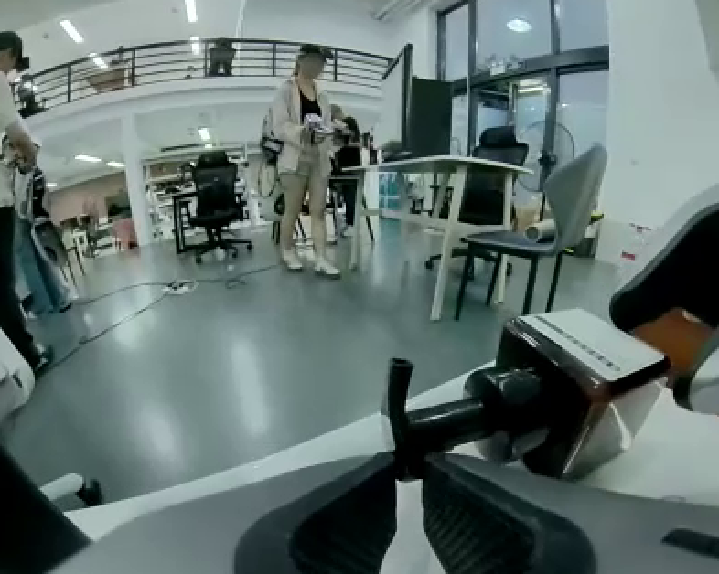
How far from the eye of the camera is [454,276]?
1.921 m

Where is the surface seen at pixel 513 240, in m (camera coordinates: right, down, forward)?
(0.600, -0.198, 0.990)

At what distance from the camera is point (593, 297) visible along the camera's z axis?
1501 millimetres

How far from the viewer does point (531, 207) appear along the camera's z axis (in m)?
2.869

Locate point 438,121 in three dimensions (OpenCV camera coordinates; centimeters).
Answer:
(39.0, -89.5, 134.2)

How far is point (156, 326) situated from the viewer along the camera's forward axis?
55.36 inches

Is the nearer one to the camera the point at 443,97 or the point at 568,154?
the point at 443,97

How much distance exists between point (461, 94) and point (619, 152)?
302.1 cm

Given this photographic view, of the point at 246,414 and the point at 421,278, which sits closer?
the point at 246,414

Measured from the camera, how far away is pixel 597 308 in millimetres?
1346

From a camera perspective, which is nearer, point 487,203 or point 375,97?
point 487,203

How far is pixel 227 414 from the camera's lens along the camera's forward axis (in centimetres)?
80.2

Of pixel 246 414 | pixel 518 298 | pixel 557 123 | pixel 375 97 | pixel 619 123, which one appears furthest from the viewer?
pixel 375 97

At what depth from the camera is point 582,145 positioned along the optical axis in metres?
2.753

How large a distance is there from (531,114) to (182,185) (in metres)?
5.972

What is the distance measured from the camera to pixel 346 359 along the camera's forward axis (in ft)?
3.443

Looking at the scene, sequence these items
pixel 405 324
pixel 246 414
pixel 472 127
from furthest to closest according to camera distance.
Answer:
pixel 472 127
pixel 405 324
pixel 246 414

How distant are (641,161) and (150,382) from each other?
168.68 inches

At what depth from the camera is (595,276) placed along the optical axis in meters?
1.924

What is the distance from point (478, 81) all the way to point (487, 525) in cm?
551.0

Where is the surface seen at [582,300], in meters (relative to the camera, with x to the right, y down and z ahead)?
(1.435, 0.059, 1.446)

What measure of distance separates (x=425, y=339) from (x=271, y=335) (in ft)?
2.281

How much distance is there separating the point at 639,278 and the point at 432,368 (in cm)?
92.3
